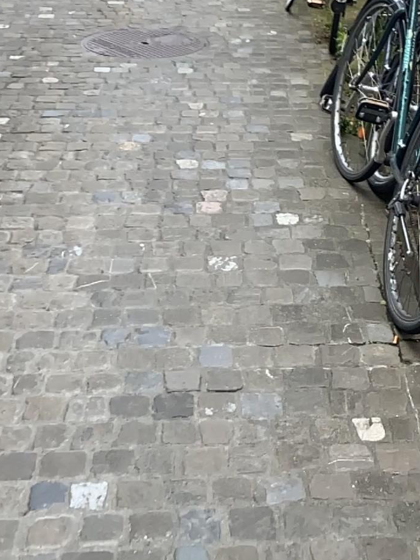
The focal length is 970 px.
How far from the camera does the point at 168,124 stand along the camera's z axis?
413 cm

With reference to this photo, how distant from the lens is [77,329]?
265cm

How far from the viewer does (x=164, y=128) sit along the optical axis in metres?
4.07

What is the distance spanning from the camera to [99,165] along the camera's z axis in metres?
3.70

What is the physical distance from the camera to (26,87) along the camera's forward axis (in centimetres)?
454

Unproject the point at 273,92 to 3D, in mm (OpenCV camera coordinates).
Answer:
(302, -897, 4570)

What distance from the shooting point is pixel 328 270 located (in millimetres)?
2940

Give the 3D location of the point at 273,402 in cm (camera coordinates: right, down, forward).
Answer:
(15, 29, 235)

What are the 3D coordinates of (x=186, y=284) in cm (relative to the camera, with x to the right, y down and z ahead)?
(-7, 1, 287)

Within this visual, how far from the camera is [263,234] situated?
317 centimetres

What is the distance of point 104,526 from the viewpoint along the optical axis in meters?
1.99

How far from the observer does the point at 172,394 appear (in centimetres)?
239
